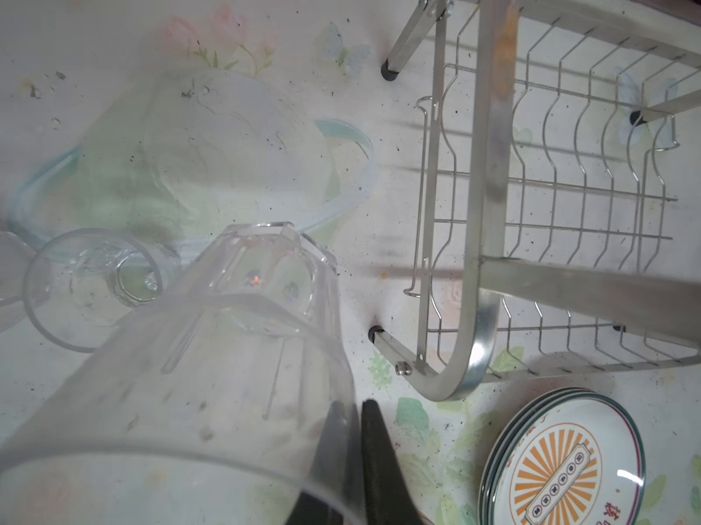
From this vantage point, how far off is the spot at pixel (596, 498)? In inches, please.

13.3 inches

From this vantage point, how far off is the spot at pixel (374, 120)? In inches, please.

10.4 inches

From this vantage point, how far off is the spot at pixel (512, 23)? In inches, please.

4.9 inches

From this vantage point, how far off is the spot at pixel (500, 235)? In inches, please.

5.2 inches

